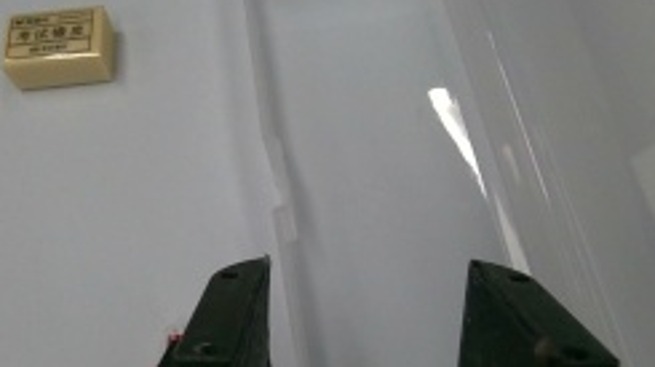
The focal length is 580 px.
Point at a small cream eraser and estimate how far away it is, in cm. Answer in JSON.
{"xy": [60, 41], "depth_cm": 18.5}
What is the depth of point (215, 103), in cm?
19.0
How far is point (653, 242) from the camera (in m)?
0.17
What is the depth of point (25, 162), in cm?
18.4
